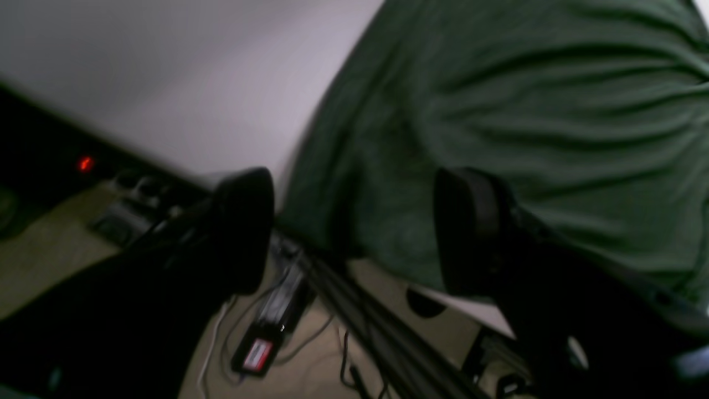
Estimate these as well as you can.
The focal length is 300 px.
How far does the camera sit from the spot at pixel (294, 322)?
Answer:
84.8 cm
Tell me the distance from the viewpoint to the spot at pixel (246, 156).
Answer:
12.4 cm
What is the Euclidean distance between the spot at pixel (99, 248) and the spot at pixel (294, 322)?
Answer:
50.6 cm
From where this photo was taken, how far away is the spot at pixel (99, 248)?
Answer:
69.7 cm
The spot at pixel (262, 20) is how far from the camera?
Answer:
12.2 cm
Depth of the spot at pixel (478, 311) from the viewer?
Answer:
18.7 cm
How far does the spot at pixel (198, 111) lie from the point of view of this shot?
Answer:
11.5 cm
